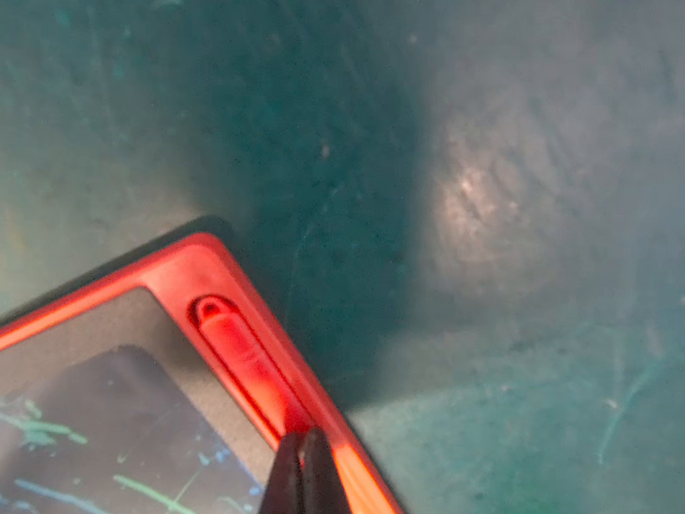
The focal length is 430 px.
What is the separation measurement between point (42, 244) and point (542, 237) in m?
0.09

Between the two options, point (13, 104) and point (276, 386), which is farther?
point (276, 386)

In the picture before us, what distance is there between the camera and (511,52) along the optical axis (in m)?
0.07

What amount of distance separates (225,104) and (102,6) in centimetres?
2.2

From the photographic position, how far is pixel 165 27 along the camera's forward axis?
0.06 metres

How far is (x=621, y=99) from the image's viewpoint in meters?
0.07

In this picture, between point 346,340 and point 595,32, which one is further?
point 346,340

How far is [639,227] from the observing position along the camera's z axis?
8.1 centimetres

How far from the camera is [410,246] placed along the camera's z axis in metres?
0.08

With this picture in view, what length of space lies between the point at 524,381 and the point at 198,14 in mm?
92

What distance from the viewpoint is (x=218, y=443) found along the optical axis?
0.328ft

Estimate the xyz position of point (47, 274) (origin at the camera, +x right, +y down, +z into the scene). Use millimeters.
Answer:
(-58, 3, 77)

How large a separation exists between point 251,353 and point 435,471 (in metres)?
0.06

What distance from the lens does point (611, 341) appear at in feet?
0.31

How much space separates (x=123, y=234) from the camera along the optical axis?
7.4 centimetres

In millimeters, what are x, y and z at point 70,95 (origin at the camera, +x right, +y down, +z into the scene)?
(-43, -24, 62)

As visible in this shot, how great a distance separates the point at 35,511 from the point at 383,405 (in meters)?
0.10

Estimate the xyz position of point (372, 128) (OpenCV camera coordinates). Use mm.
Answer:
(5, -19, 69)

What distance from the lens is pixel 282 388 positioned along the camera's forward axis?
0.297 feet

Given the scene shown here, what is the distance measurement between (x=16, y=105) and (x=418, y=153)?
6.6cm

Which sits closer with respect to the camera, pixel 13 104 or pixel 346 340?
pixel 13 104
